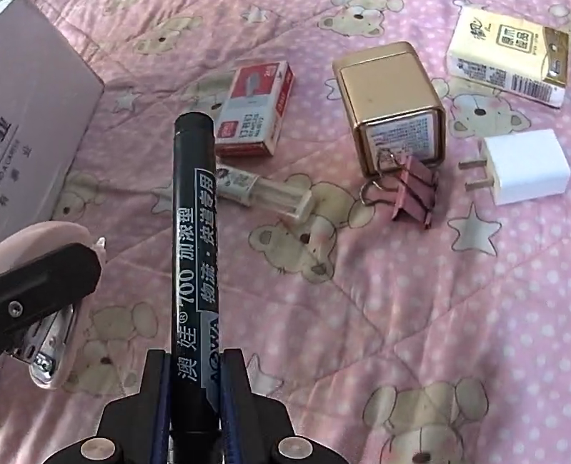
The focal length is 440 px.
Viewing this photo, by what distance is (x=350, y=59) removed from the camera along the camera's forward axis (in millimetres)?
216

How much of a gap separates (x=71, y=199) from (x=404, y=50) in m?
0.240

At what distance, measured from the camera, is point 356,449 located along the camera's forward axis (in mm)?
166

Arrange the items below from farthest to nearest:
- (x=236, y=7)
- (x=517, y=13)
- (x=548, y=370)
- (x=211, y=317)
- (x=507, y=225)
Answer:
1. (x=236, y=7)
2. (x=517, y=13)
3. (x=507, y=225)
4. (x=548, y=370)
5. (x=211, y=317)

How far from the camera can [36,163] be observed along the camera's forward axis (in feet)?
0.888

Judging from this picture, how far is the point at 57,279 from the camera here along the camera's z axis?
0.139m

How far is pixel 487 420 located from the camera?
15.8 centimetres

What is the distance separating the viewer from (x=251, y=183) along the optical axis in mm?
244

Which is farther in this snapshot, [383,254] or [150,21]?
[150,21]

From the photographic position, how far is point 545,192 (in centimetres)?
19.4

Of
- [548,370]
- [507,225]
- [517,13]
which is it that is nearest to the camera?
[548,370]

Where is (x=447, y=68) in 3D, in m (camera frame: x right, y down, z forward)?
(0.106, -0.101, 0.252)

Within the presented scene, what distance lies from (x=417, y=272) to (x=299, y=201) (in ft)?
0.243

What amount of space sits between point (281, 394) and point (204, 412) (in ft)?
0.286

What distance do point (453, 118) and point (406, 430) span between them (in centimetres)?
16.5

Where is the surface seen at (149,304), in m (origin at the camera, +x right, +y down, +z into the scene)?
(-0.072, 0.039, 0.227)

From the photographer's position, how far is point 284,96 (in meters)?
0.266

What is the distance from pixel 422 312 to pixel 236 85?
18.0cm

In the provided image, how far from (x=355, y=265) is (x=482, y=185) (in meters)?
0.076

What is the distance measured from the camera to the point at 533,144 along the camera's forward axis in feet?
0.632

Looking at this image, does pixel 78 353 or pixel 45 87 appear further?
pixel 45 87

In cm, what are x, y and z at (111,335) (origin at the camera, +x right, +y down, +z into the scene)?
(-9.4, 5.7, 22.4)

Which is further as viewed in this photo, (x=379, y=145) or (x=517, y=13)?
(x=517, y=13)
